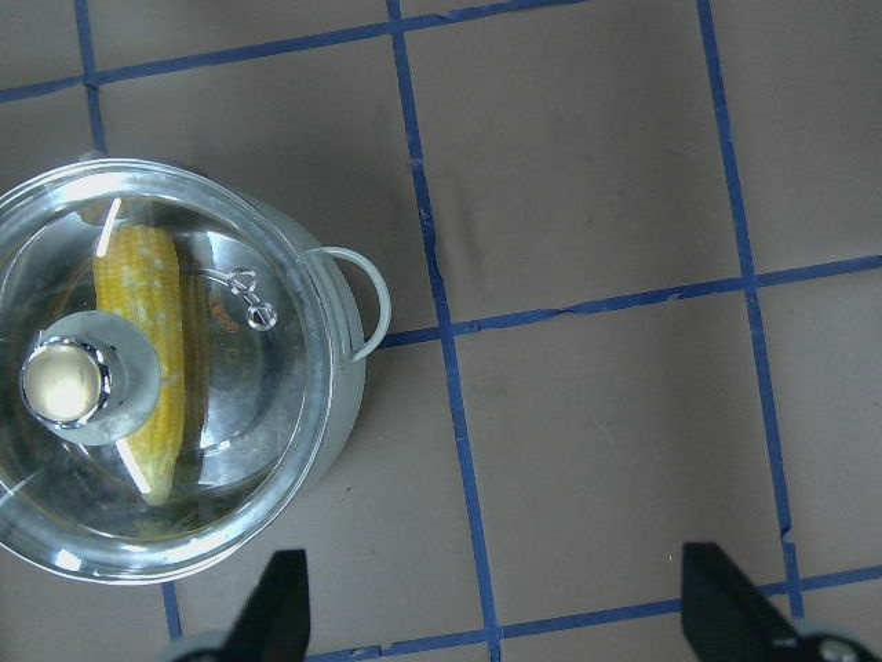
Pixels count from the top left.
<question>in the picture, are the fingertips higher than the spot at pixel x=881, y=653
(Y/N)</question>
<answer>Y</answer>
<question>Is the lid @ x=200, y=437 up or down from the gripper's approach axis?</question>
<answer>down</answer>
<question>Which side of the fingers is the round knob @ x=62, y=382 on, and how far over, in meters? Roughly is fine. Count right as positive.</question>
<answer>-0.19</answer>
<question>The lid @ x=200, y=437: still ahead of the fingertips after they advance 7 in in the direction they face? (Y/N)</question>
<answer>Y</answer>
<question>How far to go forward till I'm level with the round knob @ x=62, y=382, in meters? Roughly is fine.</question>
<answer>0.15</answer>
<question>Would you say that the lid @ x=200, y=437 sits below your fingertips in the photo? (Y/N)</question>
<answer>N</answer>
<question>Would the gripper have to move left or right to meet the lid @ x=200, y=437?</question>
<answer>left</answer>
